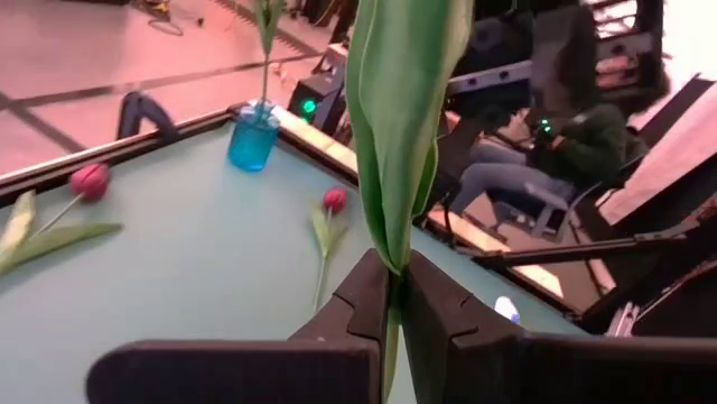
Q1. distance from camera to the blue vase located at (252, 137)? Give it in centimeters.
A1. ~54.8 cm

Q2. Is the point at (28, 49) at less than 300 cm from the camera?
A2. yes

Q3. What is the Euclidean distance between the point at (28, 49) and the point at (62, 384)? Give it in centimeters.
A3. ~260.5 cm

